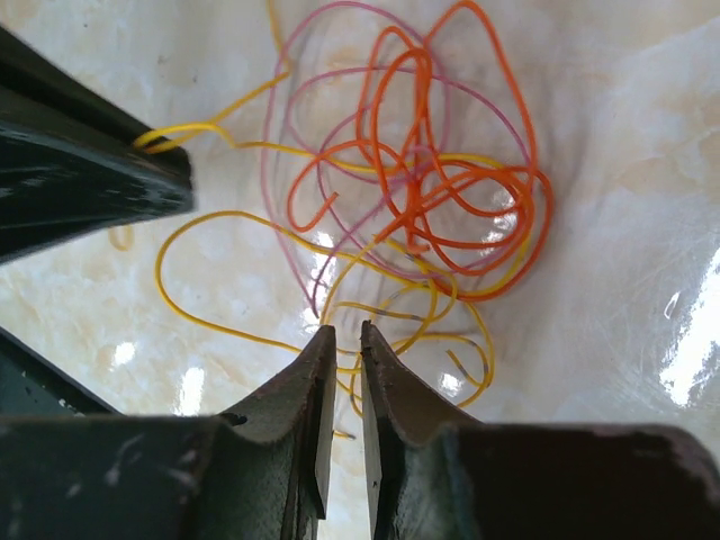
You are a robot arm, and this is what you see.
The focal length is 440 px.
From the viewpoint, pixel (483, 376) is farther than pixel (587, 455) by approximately 12.3 cm.
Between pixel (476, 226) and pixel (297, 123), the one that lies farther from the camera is pixel (297, 123).
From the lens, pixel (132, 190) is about 13.1 cm away.
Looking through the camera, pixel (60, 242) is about 13.4 cm away.
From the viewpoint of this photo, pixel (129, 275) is 23.6 cm away.
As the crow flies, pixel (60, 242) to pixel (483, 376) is 14.5 cm.
